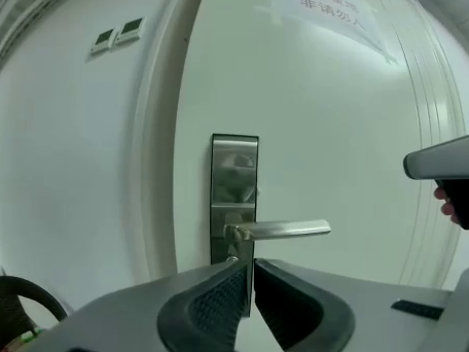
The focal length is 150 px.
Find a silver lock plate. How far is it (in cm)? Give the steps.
Pixel: (233, 180)
Endpoints: (210, 198), (256, 199)
Size in pixels = sqrt((256 - 210)**2 + (199 - 198)**2) = 46 px
Physical size ~ 6.7 cm
Depth = focal length * physical size / size in pixels = 150 * 6.7 / 46 = 21.8 cm
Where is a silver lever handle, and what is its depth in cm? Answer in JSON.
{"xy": [286, 229], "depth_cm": 17.9}
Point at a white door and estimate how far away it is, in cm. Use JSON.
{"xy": [363, 108], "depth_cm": 25.2}
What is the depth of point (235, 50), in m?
0.219
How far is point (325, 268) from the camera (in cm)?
25.9
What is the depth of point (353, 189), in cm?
25.7
